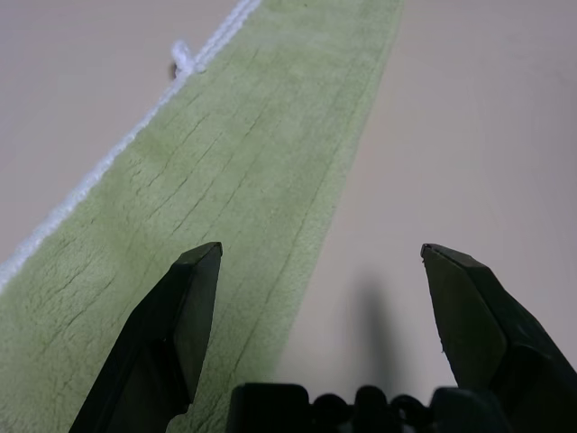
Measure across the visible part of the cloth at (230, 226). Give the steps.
True span ≈ 10.9 cm
Edges: (100, 179), (316, 258)
Apparent span = sqrt((316 - 100)^2 + (258 - 179)^2) = 230 px
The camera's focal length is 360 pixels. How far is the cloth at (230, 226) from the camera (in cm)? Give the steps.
Depth = focal length * true span / apparent span = 360 * 10.9 / 230 = 17.1 cm
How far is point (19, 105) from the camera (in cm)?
19.9
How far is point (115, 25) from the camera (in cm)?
24.3
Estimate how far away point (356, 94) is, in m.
0.217
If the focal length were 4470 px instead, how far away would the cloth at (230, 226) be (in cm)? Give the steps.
Depth = focal length * true span / apparent span = 4470 * 10.9 / 230 = 211.8 cm
